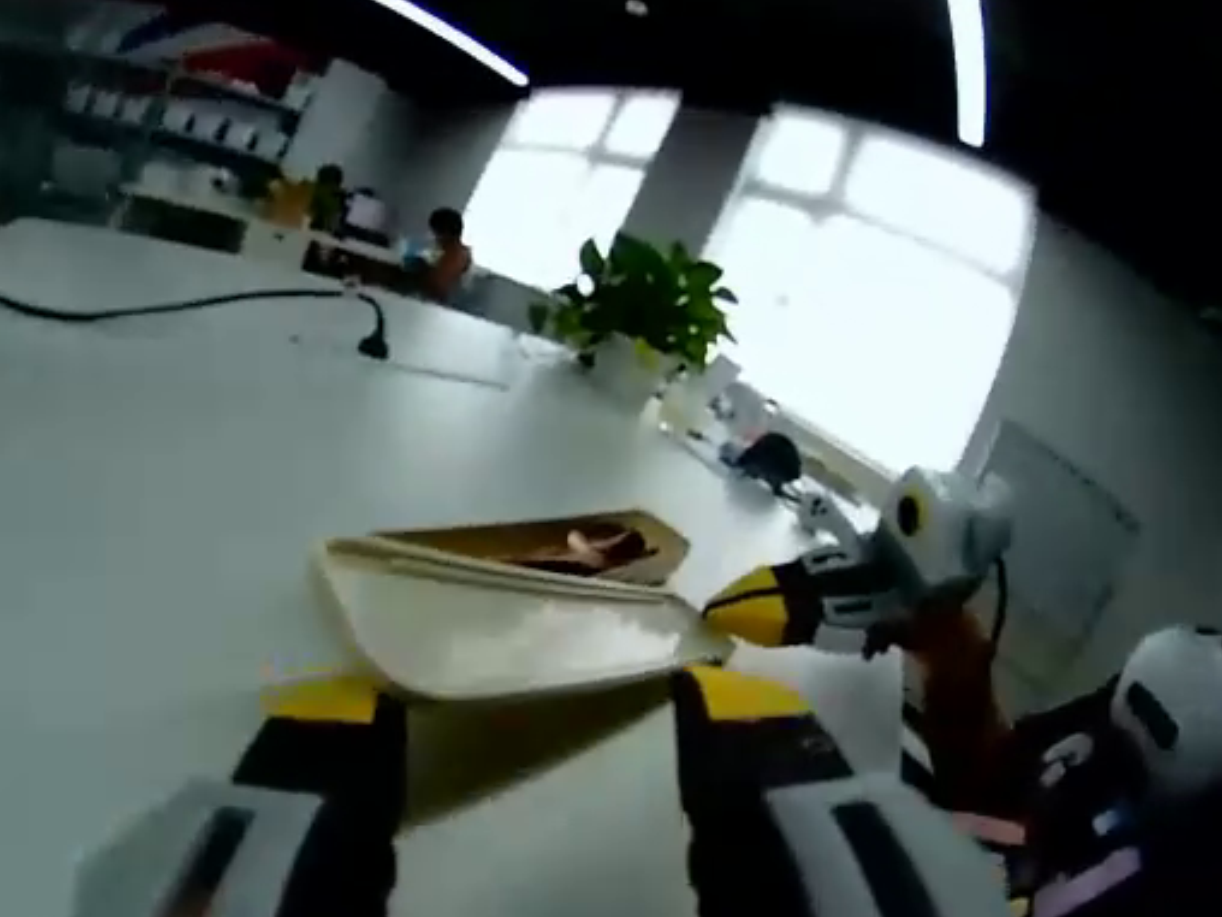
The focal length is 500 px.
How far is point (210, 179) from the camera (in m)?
1.973
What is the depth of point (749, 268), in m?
2.369
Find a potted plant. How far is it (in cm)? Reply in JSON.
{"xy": [643, 316], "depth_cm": 100.4}
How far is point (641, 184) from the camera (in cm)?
275.1
